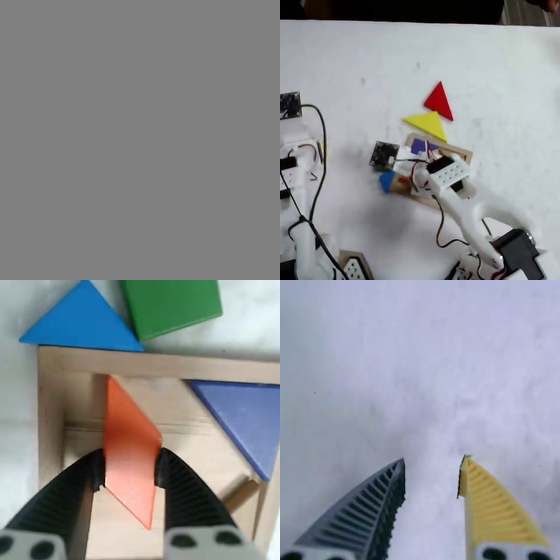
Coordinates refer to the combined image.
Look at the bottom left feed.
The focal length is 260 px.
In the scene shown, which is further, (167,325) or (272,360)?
(272,360)

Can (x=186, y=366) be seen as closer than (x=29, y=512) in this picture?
No

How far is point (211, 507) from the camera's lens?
3.58 inches

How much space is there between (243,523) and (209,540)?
0.292ft

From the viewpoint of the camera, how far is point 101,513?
0.138 meters

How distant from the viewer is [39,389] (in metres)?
0.106

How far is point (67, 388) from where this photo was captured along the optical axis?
0.383ft

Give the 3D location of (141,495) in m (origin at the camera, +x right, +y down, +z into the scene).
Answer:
(0.001, 0.037, 0.131)

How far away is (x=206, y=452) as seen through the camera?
0.142 m

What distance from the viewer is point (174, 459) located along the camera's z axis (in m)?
0.120

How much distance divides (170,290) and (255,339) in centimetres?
5.1

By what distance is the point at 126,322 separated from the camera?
0.376ft

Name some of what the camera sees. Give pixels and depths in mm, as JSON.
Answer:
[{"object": "orange parallelogram", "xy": [130, 449], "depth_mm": 125}, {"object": "light blue triangle", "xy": [81, 324], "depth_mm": 102}, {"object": "dark blue triangle", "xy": [246, 420], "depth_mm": 134}, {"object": "square wooden tray", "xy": [51, 426], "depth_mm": 114}, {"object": "green square", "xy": [171, 303], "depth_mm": 107}]

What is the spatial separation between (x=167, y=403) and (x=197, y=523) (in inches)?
2.38

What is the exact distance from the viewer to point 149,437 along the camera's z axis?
127 millimetres

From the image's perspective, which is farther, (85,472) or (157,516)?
(157,516)

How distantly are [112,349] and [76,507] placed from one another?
62 mm

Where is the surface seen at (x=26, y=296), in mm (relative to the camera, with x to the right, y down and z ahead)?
(-44, -48, 100)
